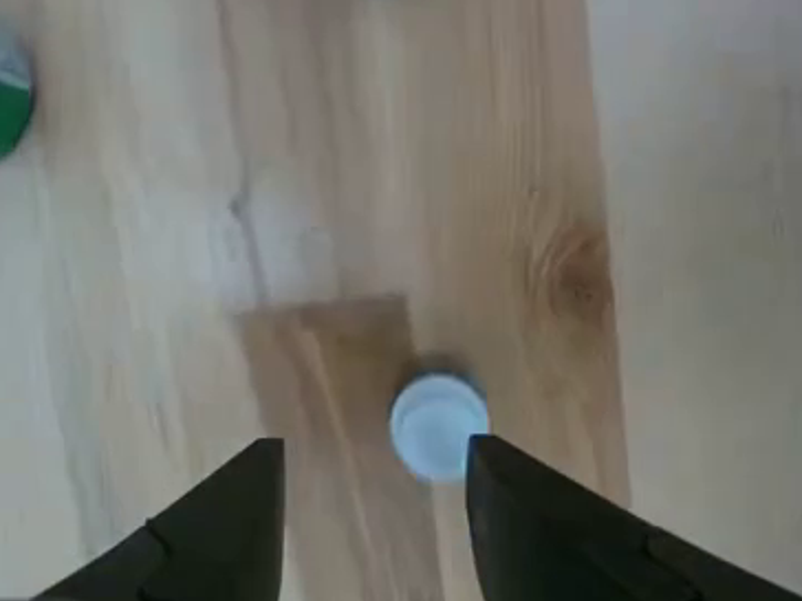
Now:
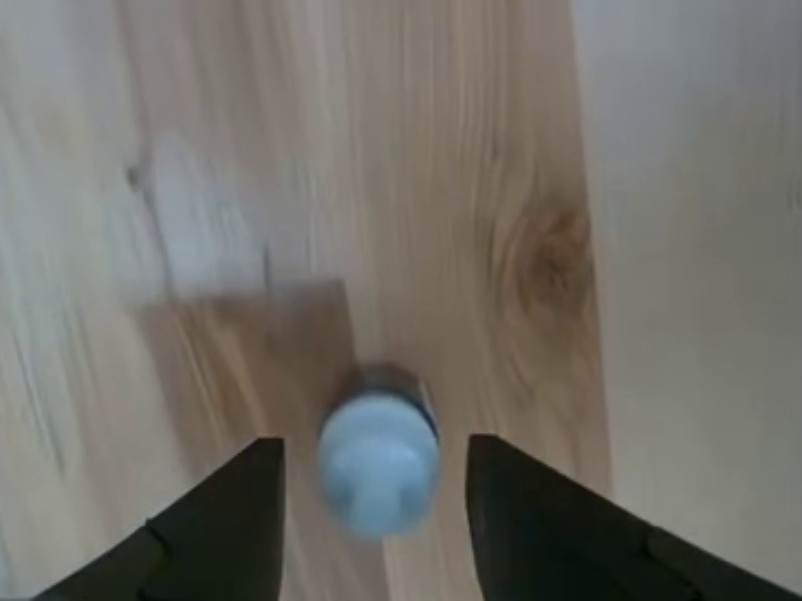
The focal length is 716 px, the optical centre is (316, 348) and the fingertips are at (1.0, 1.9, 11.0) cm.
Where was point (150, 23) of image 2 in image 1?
[253, 86]
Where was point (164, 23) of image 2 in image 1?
[263, 86]
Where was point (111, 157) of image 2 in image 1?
[218, 192]
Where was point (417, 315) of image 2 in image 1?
[465, 320]
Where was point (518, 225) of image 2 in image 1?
[549, 250]
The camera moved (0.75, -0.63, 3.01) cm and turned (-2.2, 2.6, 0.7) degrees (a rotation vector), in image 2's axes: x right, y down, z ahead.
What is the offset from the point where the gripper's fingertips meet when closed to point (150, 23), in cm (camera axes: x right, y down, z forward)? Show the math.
In image 1: (253, 86)
Lens distortion: small
Corrected for the turn = (253, 86) rotated by (2.2, -2.6, -0.7) degrees = (215, 54)
Shift in x = 215 − 150 = 65 px
Pixels from centre = 215 − 316 = -101 px
Depth = (focal length × move right − pixels from centre × move ahead) ÷ shift = (716 × 0.75 − (-101) × 3.01) ÷ 65 = (537 − (-304.01)) ÷ 65 = 841.01 ÷ 65 = 12.9 cm
Right of the camera = (x − centre x) × depth ÷ focal length = (150 − 316) × 12.9 ÷ 716 = -3.0 cm
Down from the camera = (y − centre y) × depth ÷ focal length = (23 − 348) × 12.9 ÷ 716 = -5.9 cm
From the fingertips = (right, down, depth) − fingertips = (-3.0, -5.9, 12.9) − (1.0, 1.9, 11.0) = (-4.0, -7.8, 1.9) cm
Is that point where the fingertips would close? no
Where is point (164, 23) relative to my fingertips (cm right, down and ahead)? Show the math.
In image 1: (263, 86)
Lens distortion: small
Corrected for the turn = (263, 86) rotated by (2.2, -2.6, -0.7) degrees = (226, 54)
Shift in x = 226 − 164 = 62 px
Pixels from centre = 226 − 316 = -90 px
Depth = (focal length × move right − pixels from centre × move ahead) ÷ shift = (716 × 0.75 − (-90) × 3.01) ÷ 62 = (537 − (-270.9)) ÷ 62 = 807.9 ÷ 62 = 13.0 cm
Right of the camera = (x − centre x) × depth ÷ focal length = (164 − 316) × 13.0 ÷ 716 = -2.8 cm
Down from the camera = (y − centre y) × depth ÷ focal length = (23 − 348) × 13.0 ÷ 716 = -5.9 cm
From the fingertips = (right, down, depth) − fingertips = (-2.8, -5.9, 13.0) − (1.0, 1.9, 11.0) = (-3.8, -7.8, 2.0) cm
Is that point where the fingertips would close? no
